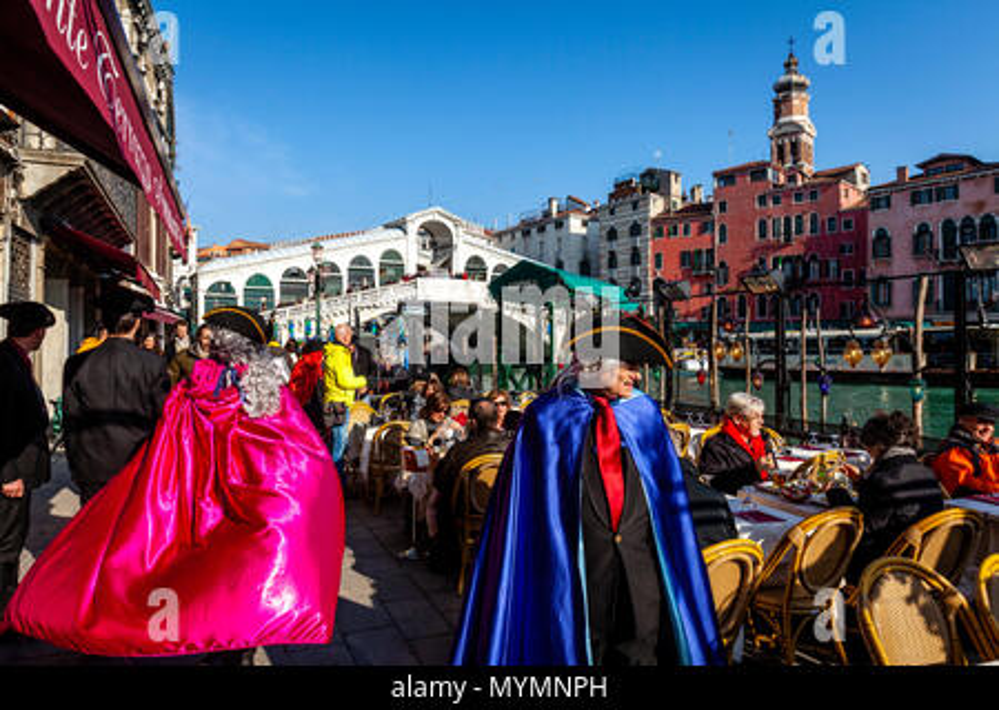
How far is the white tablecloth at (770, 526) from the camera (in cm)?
328.7
